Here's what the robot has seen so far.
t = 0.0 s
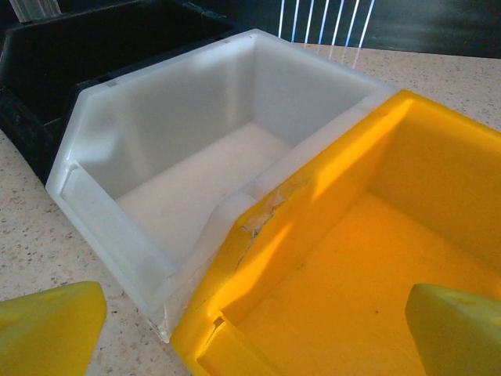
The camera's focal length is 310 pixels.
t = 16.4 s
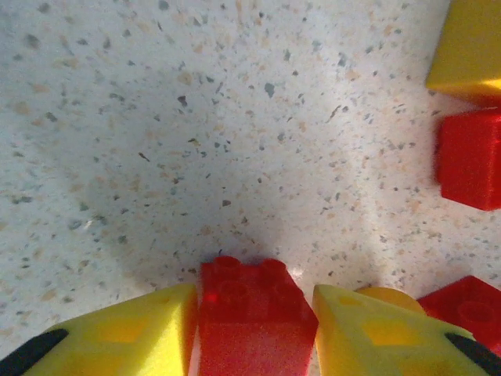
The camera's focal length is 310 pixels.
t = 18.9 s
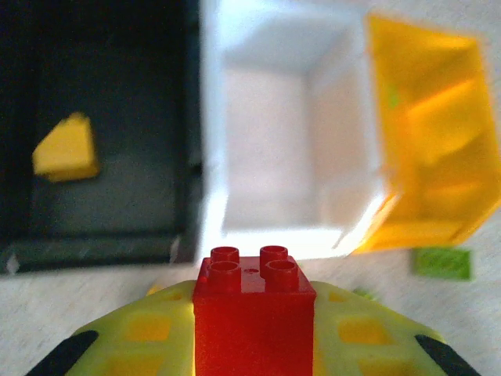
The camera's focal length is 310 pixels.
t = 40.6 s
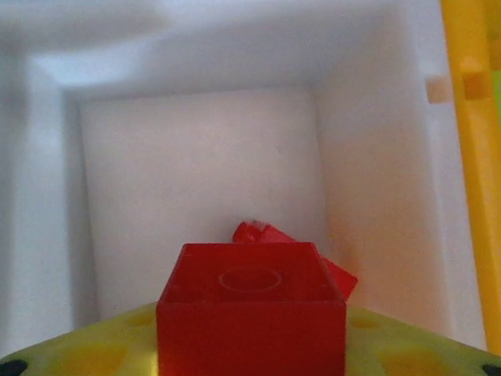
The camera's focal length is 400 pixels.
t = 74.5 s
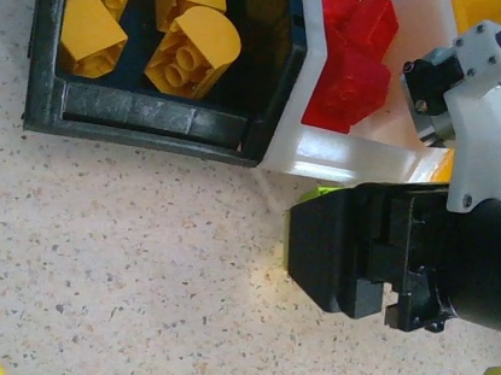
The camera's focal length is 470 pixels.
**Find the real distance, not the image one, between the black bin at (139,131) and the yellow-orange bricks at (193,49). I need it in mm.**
52

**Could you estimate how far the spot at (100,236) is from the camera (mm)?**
231

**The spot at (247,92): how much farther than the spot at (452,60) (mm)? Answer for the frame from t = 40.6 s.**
72

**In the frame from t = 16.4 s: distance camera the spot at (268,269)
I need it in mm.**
101

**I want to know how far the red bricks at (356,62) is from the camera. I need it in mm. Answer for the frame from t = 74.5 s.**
268

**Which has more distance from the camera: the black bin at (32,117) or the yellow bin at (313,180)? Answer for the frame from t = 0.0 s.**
black bin

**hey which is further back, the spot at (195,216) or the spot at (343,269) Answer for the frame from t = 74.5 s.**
spot at (195,216)

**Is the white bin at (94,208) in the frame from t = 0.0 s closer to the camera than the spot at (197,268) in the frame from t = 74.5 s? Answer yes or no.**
yes

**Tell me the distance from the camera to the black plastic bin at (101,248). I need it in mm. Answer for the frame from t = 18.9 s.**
182

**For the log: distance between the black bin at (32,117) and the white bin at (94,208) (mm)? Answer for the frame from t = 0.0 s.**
96

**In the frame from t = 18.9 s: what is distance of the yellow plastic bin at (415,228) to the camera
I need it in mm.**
249

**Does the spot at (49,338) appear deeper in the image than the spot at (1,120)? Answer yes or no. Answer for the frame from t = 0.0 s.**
no

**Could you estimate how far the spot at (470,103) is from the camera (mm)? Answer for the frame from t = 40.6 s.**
98

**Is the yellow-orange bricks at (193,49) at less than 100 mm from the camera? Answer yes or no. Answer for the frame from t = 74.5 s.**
no

